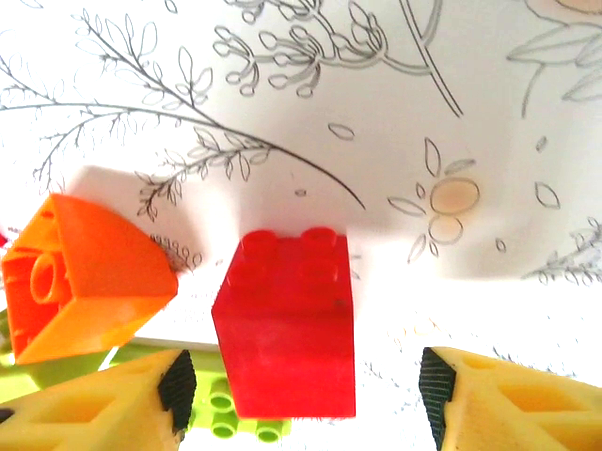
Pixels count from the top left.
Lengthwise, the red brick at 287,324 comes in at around 4.8 cm.
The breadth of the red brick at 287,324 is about 3.0 cm.
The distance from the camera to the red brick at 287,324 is 7.8 cm.
